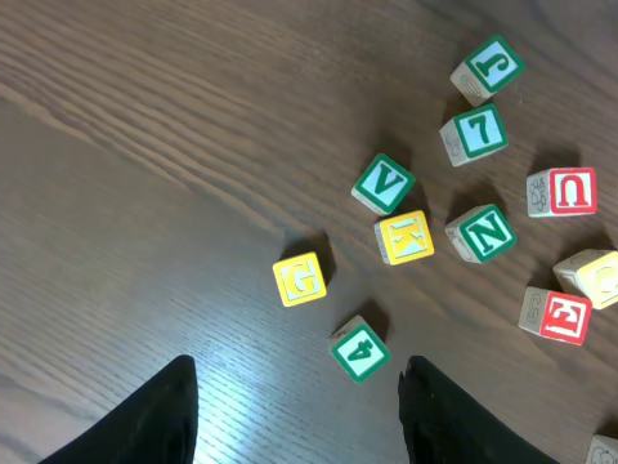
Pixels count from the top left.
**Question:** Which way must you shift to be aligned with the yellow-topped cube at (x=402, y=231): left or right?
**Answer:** Right.

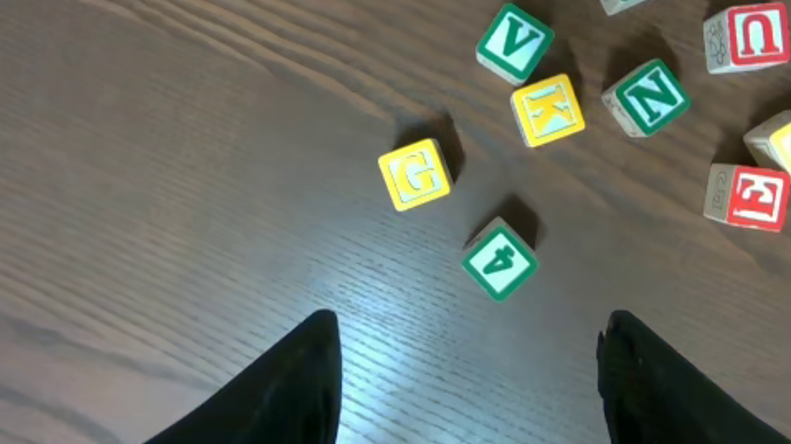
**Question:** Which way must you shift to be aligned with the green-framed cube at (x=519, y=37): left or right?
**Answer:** Right.

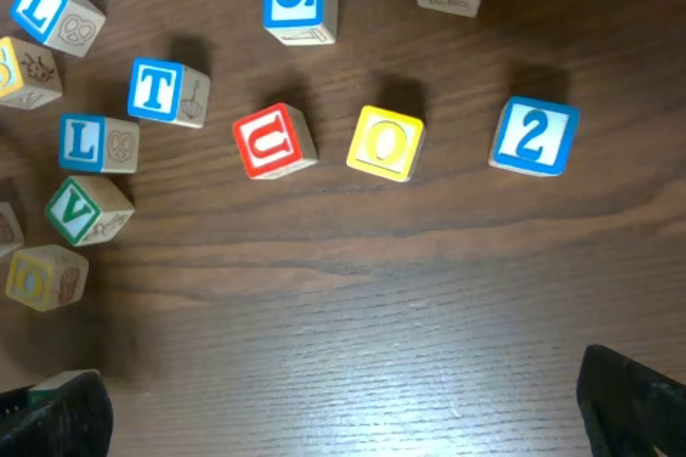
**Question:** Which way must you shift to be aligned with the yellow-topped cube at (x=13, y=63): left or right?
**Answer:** Left.

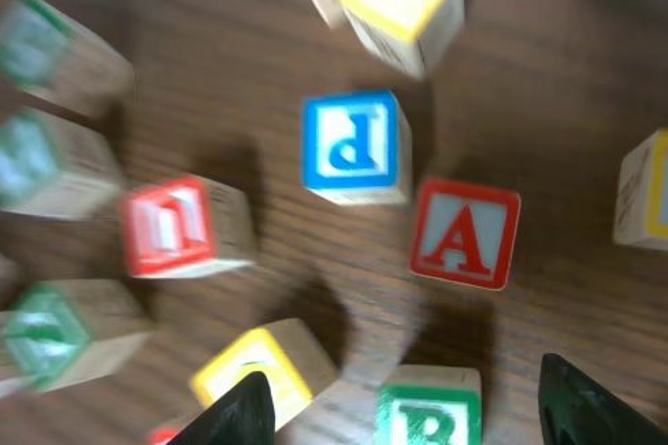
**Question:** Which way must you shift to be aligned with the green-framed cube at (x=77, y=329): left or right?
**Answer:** Left.

